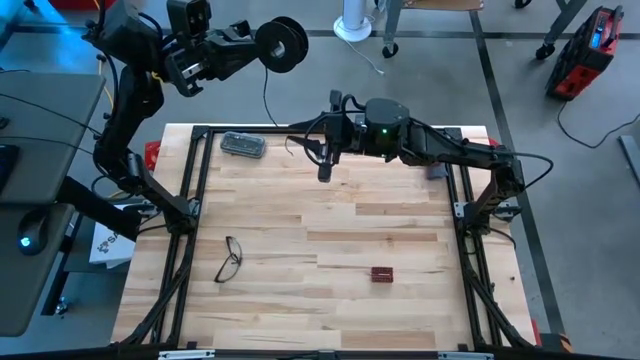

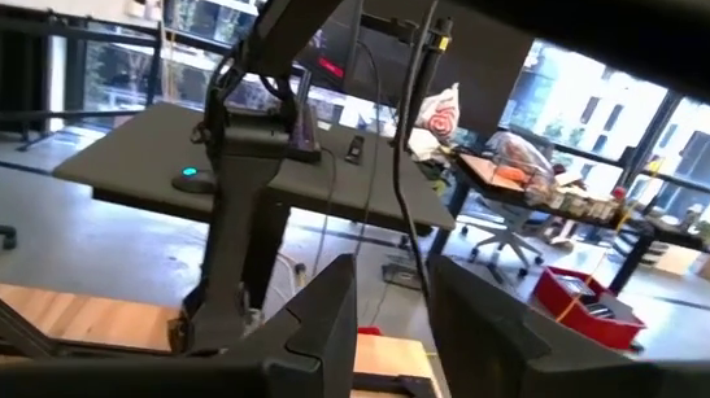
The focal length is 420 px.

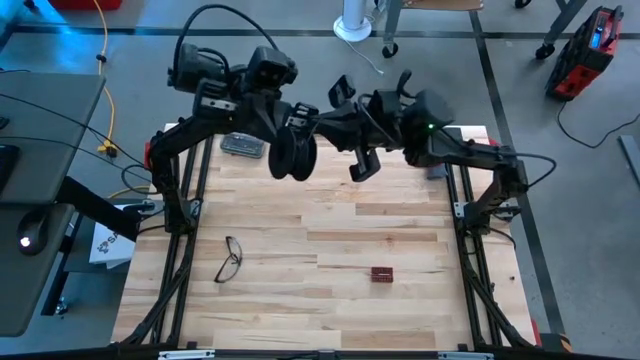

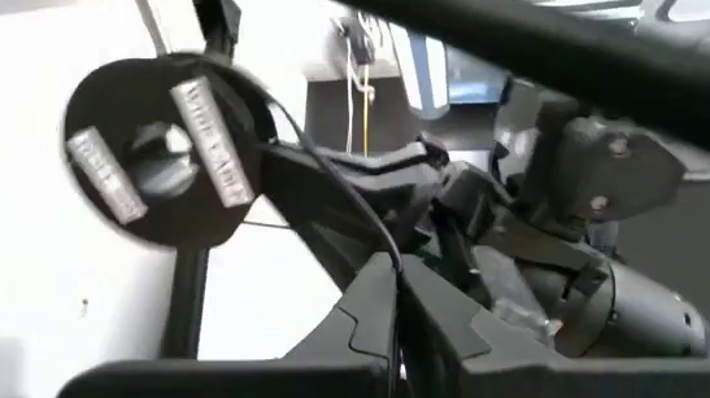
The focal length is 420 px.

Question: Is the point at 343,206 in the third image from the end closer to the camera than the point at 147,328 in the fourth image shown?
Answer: yes

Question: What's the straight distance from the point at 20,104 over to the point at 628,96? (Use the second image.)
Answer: 4.52 m

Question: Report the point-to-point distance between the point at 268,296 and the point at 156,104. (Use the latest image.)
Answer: 2.77 m

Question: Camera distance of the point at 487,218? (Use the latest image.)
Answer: 0.18 m

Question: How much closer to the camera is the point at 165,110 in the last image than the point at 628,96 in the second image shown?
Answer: 3.46 m

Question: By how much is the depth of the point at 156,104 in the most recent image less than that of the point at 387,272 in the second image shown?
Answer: 2.44 m

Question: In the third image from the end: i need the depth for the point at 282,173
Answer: 0.87 m

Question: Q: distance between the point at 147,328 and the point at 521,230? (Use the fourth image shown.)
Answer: 2.87 m

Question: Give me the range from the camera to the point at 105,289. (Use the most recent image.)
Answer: 2.46 m

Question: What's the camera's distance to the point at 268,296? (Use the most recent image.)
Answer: 2.78 m

